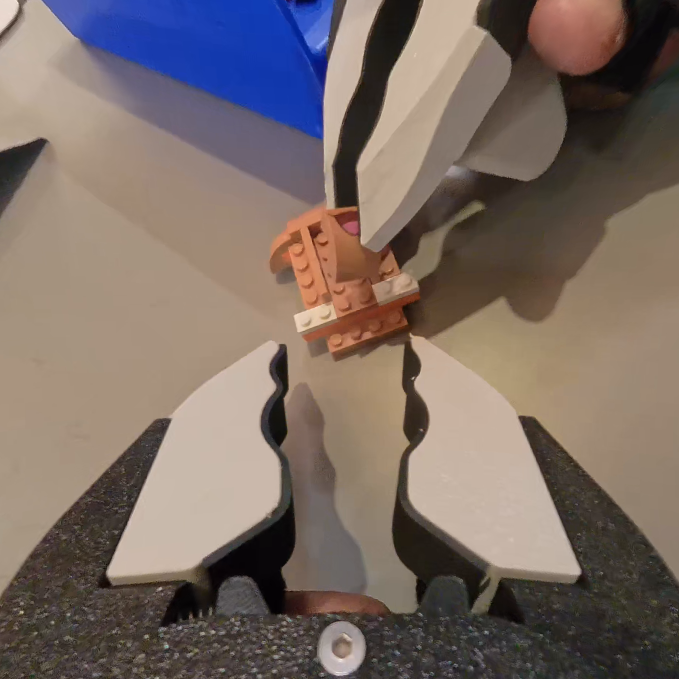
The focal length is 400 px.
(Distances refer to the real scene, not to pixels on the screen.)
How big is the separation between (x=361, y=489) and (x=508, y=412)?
6.9cm

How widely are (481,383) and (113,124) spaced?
0.960ft

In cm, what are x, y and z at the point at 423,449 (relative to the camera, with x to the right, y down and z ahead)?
(1.7, 2.3, 8.1)

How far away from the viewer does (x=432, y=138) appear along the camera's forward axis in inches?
4.05

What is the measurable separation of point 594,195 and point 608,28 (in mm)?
89

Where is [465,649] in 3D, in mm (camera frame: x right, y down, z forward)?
(16, 38, 46)

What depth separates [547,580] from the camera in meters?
0.058

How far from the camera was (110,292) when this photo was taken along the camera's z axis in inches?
8.49

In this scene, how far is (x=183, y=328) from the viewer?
0.193m

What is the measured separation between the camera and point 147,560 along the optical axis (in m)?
0.061

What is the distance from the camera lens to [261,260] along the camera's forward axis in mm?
197

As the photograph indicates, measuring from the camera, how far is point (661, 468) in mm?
120

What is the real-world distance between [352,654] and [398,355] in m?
0.118

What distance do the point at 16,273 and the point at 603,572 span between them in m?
0.302

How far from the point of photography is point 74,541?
0.064m

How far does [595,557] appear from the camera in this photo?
60 millimetres

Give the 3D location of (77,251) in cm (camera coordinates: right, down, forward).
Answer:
(-14.8, -4.7, 23.6)
